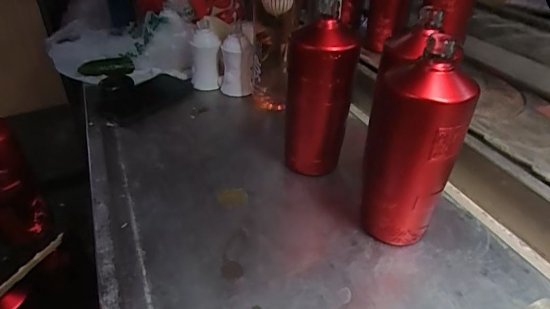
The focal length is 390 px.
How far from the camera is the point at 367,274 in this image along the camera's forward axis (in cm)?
40.8

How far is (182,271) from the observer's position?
408 millimetres

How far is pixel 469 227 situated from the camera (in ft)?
1.568

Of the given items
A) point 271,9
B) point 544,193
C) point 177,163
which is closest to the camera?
point 544,193

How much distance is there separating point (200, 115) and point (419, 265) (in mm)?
446

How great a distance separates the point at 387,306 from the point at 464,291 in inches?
3.26

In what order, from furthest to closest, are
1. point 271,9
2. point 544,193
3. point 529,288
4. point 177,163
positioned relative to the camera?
point 271,9
point 177,163
point 544,193
point 529,288

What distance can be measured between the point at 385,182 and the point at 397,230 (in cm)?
5.6

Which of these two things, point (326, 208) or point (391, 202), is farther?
point (326, 208)

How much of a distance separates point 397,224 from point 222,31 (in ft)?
1.859

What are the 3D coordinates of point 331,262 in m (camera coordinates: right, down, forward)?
(0.060, 0.115, 0.418)

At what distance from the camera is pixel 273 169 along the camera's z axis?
571 mm

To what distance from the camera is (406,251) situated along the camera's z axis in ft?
1.447

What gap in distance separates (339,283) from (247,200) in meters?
0.166

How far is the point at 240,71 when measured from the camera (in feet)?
2.518

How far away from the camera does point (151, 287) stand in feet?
1.265

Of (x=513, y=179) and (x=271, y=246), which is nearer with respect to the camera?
(x=271, y=246)

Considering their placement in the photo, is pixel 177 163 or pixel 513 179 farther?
pixel 177 163

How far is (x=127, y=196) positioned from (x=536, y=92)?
684mm

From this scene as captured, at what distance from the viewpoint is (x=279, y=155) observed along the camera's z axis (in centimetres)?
59.5

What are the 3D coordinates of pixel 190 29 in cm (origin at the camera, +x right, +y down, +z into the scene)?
(-19.9, -29.6, 92.5)

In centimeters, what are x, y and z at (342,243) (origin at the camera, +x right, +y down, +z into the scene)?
(7.5, 10.1, 44.5)

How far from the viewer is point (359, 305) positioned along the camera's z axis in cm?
37.9
